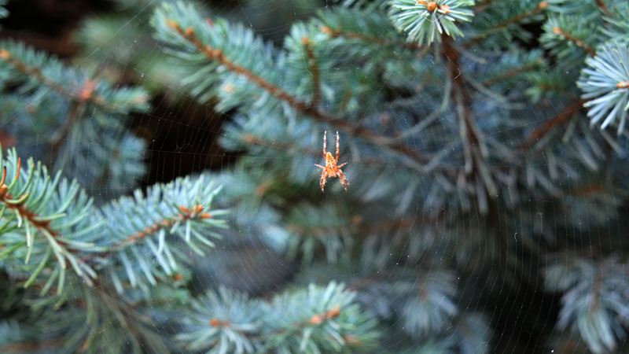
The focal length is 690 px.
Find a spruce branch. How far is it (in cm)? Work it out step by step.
Position in the image: (468, 126)
Opposite edges: (444, 35), (485, 211)
Apparent size = √((485 - 444)² + (211 - 35)²) = 181 px
Physical size ≈ 10.1 cm
Depth = focal length × physical size / apparent size = 690 × 10.1 / 181 = 38.5 cm
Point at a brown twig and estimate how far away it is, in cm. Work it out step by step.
Position in the image: (293, 99)
Opposite edges: (166, 21), (425, 160)
Apparent size = √((425 - 166)² + (160 - 21)²) = 294 px
Physical size ≈ 15.8 cm
Depth = focal length × physical size / apparent size = 690 × 15.8 / 294 = 37.1 cm
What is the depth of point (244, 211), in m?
0.463
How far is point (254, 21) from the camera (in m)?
0.470
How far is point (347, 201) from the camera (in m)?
0.473
